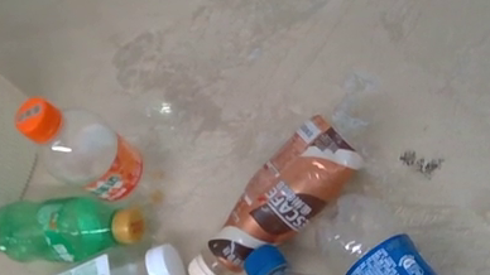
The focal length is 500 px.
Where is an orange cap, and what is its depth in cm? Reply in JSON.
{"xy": [38, 119], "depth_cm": 35.8}
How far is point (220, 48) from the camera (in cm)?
52.2
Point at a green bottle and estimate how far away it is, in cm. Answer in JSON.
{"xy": [66, 230], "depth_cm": 44.3}
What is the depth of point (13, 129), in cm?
53.8
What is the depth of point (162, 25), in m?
0.572
